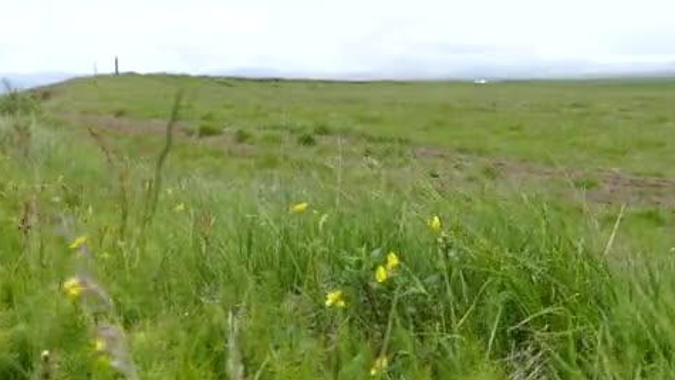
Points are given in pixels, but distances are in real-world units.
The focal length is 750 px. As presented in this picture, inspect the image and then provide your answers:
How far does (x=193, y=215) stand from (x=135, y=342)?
1.34 m

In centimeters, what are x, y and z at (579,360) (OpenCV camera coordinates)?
(76, 54, 238)

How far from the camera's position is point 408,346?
2.37 metres

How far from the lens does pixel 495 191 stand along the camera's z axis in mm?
3850

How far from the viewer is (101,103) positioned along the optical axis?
33.8 metres

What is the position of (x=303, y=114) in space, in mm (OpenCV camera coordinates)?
(-1299, -2860, 28692)

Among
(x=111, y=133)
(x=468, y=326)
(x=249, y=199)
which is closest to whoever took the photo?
(x=468, y=326)

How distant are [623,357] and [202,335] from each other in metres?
1.27

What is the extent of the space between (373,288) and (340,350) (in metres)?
0.40

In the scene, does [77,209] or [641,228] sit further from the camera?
[641,228]

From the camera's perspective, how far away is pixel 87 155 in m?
7.78

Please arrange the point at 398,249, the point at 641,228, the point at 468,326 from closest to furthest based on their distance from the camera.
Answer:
the point at 468,326 < the point at 398,249 < the point at 641,228

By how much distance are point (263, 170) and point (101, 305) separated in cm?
990

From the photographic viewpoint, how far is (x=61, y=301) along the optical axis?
8.24 ft

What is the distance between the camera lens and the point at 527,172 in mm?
14124

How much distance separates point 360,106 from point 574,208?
31445 mm

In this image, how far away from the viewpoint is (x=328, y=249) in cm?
309

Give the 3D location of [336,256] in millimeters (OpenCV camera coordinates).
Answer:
(-6, 271, 3048)

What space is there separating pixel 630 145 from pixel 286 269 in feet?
57.0

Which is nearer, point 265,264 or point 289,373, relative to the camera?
point 289,373

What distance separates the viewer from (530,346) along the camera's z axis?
2508 millimetres

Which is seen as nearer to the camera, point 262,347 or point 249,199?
point 262,347

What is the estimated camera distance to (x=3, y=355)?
2.21m
